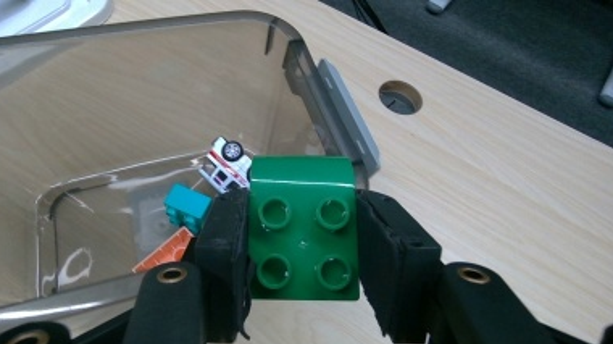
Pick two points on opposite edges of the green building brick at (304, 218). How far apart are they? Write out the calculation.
Physical span ≈ 4.4 cm
Edge pixels: (304, 157), (304, 299)
Span in pixels = 299 - 157 = 142 px
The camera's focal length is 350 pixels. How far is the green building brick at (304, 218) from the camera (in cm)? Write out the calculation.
Distance from the camera = focal length × physical span / span in pixels = 350 × 4.4 / 142 = 10.8 cm
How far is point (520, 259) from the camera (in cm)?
31.1
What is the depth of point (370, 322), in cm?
27.3
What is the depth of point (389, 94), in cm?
40.0
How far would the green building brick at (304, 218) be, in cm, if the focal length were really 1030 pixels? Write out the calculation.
Distance from the camera = focal length × physical span / span in pixels = 1030 × 4.4 / 142 = 31.9 cm
